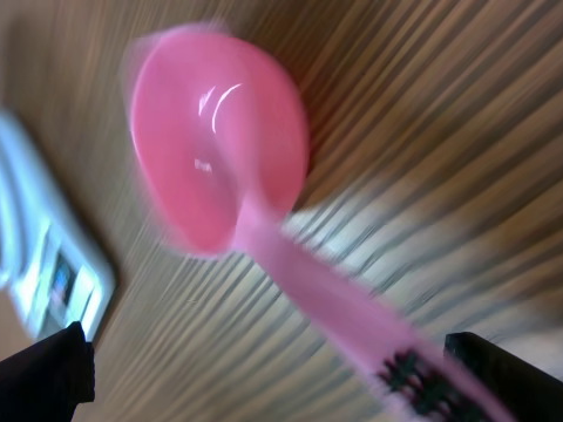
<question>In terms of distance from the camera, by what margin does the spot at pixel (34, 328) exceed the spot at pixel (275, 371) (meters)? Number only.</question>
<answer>0.15</answer>
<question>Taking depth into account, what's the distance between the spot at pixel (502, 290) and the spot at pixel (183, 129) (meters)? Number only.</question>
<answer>0.11</answer>
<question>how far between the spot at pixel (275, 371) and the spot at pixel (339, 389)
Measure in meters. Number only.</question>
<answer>0.03</answer>
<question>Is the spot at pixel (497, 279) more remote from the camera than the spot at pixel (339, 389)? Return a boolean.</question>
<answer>False</answer>
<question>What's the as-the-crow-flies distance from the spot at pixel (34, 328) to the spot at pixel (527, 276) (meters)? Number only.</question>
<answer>0.37</answer>
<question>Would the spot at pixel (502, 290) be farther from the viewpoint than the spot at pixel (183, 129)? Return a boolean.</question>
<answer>False</answer>
